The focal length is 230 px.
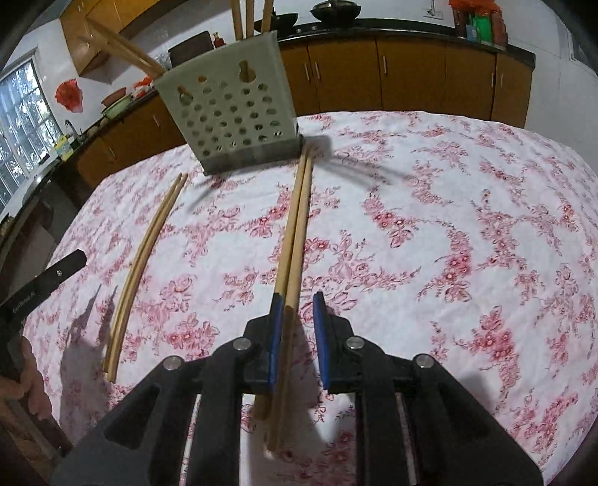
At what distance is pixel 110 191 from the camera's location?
1.216 feet

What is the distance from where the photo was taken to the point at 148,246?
0.207m

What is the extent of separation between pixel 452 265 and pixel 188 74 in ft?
0.920

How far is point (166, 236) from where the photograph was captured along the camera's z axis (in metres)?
0.215

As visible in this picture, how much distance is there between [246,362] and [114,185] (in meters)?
0.532

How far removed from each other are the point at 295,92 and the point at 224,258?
132.6cm

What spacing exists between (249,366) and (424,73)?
1506mm

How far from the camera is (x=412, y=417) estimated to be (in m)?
0.052

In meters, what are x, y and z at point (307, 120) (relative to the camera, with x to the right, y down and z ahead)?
(0.014, -0.187, 0.312)

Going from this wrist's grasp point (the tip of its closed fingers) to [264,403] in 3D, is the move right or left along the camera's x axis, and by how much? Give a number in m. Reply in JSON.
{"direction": "left", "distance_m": 0.019}

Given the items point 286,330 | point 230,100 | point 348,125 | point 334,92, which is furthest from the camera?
point 334,92

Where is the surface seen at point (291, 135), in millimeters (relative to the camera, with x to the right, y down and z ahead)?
(-7, -117, 231)

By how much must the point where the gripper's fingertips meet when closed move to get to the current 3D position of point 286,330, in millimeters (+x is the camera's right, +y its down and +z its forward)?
(-8, 15, 1)

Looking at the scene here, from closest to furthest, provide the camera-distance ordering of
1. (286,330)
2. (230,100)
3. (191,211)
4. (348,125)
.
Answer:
(286,330) → (230,100) → (191,211) → (348,125)

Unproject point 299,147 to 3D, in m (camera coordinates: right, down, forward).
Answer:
(0.002, -0.110, 0.246)

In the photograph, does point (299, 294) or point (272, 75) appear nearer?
point (299, 294)

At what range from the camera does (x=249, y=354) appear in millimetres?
74

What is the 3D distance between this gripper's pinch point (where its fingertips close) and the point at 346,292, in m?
0.032

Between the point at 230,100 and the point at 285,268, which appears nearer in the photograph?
the point at 285,268

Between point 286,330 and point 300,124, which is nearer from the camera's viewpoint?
point 286,330

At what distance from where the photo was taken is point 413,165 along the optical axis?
20.5cm

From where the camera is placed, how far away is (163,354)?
0.134m

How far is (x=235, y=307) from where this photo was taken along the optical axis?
14.9cm

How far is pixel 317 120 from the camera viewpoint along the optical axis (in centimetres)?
30.5

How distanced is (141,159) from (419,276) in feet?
7.086

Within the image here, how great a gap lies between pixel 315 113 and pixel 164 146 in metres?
1.201

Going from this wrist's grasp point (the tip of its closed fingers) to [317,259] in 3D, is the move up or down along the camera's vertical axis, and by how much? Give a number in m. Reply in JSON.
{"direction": "up", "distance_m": 0.026}
